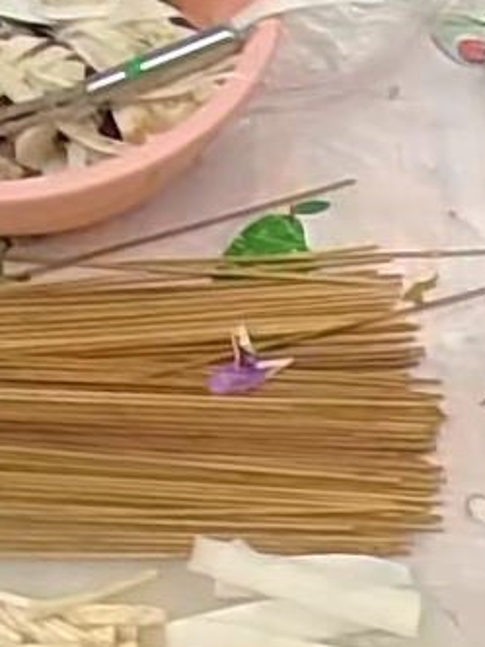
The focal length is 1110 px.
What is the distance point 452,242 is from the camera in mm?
643

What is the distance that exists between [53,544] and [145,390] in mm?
92

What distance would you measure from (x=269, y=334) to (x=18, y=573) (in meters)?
0.181

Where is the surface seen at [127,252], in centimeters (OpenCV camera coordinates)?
(-6.6, -4.1, 63.4)

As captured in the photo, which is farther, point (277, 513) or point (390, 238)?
point (390, 238)

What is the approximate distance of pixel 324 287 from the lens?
0.625 metres

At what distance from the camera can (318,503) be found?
0.544 m

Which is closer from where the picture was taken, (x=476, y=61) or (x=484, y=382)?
(x=484, y=382)

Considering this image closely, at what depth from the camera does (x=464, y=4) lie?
74.6 centimetres

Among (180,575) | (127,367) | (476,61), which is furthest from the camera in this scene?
(476,61)

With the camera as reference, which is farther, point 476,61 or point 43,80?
point 476,61

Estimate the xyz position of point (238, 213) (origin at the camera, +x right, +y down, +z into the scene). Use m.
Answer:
(-0.002, -0.066, 0.660)

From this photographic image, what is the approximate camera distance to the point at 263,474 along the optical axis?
553 millimetres

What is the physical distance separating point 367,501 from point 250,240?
0.591ft

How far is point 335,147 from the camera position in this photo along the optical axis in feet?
2.251

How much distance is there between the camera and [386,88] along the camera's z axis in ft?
2.352

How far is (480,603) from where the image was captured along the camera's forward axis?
519mm

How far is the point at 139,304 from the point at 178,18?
0.189 meters

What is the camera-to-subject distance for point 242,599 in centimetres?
51.5

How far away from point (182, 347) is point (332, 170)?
0.159 m

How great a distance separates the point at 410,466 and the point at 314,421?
0.053 meters

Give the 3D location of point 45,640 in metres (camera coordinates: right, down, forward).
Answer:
(-0.089, 0.143, 0.502)

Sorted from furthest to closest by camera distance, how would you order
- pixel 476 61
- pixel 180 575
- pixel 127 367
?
pixel 476 61, pixel 127 367, pixel 180 575
